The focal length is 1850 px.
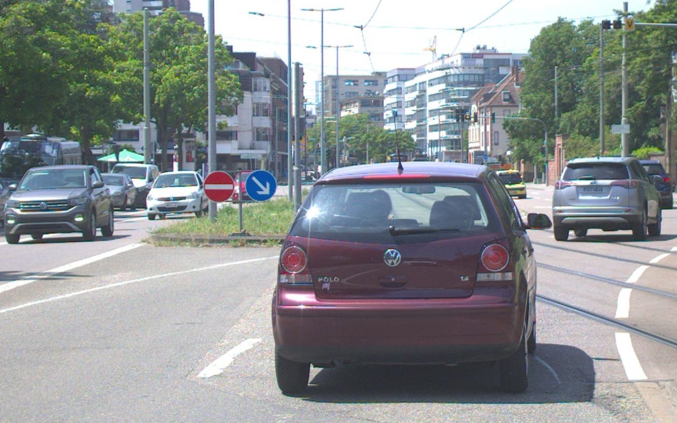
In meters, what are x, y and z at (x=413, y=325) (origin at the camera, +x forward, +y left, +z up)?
(10.88, -0.44, -0.67)

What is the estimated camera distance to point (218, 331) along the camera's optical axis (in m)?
16.3

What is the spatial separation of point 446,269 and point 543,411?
41.1 inches

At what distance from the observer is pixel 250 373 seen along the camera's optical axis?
1299 centimetres

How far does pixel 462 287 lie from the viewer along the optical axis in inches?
427

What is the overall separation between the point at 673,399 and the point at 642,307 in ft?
23.9

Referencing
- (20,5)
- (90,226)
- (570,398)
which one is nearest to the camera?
(570,398)

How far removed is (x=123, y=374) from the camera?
42.7ft

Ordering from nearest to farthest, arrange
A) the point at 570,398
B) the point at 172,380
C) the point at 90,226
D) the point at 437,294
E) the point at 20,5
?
1. the point at 437,294
2. the point at 570,398
3. the point at 172,380
4. the point at 90,226
5. the point at 20,5

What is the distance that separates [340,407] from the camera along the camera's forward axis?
11.4 m

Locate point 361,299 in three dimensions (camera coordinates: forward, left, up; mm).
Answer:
(10894, -136, -515)

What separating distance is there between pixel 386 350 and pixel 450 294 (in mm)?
504

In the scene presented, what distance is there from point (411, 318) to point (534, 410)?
3.14 feet

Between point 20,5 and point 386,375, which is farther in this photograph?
point 20,5

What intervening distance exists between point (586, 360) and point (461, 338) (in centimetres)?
307

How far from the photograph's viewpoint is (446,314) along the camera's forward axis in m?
10.8

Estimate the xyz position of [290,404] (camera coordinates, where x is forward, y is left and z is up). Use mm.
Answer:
(11389, 297, -1181)

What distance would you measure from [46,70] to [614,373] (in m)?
53.5

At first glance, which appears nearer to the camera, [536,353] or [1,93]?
[536,353]

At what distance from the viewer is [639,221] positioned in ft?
115

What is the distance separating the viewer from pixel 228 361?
13.9 metres

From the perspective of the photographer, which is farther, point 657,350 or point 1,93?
point 1,93

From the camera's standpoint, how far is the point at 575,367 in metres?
13.3
